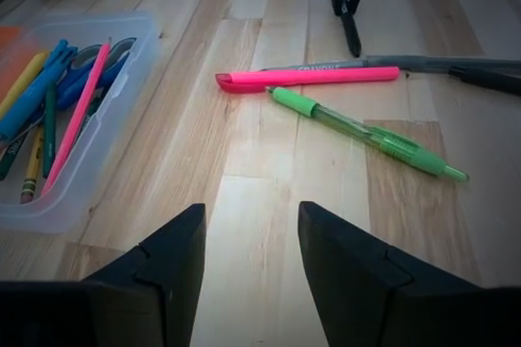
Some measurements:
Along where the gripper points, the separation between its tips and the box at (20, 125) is 146 mm.
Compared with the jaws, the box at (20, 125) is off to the left.
